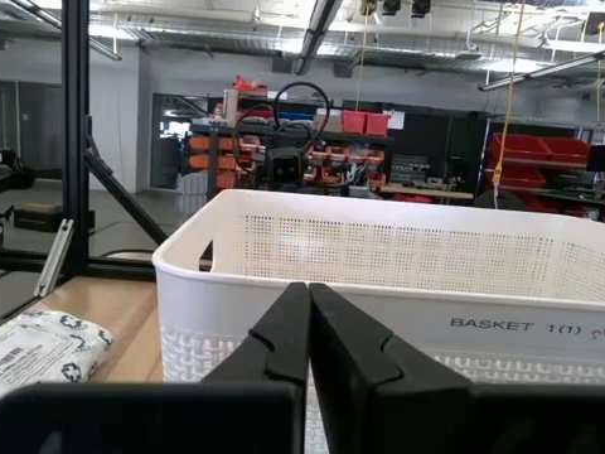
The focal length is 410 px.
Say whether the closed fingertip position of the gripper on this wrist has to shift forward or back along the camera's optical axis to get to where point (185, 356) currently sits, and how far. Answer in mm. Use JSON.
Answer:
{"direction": "forward", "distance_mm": 37}

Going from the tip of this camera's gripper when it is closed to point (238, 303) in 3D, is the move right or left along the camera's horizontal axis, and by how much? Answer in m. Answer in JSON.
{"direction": "left", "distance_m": 0.023}

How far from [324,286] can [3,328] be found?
0.476 meters

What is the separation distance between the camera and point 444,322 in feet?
0.479

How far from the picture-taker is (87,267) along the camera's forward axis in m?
0.718

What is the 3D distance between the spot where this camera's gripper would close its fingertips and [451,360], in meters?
0.073

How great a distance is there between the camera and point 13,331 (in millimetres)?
418

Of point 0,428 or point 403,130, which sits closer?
point 0,428

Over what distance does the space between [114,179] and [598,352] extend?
0.718 m

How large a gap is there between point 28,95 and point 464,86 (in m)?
4.835

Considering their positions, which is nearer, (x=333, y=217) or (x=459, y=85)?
(x=333, y=217)

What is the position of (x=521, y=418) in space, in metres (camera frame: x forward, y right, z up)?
(0.037, 0.019, -0.017)

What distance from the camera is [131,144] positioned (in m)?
4.712

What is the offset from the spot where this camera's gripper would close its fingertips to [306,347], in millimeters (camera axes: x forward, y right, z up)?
(-39, 0, -2)

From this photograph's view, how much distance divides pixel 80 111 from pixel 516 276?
0.691 metres

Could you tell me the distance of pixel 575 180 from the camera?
3898 mm

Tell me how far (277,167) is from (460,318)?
1.609ft

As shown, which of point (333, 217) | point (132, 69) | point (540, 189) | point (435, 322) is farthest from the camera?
point (132, 69)

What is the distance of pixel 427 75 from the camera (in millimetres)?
4614

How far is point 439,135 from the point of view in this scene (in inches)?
160.59

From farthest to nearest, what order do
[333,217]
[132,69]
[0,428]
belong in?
[132,69]
[333,217]
[0,428]

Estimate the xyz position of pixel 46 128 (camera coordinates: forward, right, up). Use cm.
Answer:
(429.4, -287.4, 110.8)

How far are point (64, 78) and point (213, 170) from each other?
1.746 m

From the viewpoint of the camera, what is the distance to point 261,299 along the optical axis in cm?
13.9

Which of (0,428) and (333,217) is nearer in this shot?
(0,428)

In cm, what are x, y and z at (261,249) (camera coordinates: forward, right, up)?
(42.0, -4.4, -2.3)

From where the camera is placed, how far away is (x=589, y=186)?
389.2cm
